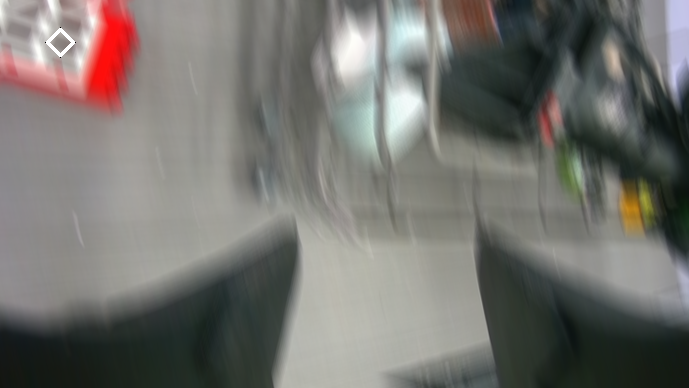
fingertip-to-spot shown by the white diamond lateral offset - 21 centimeters to the left
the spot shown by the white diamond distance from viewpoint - 25 centimeters
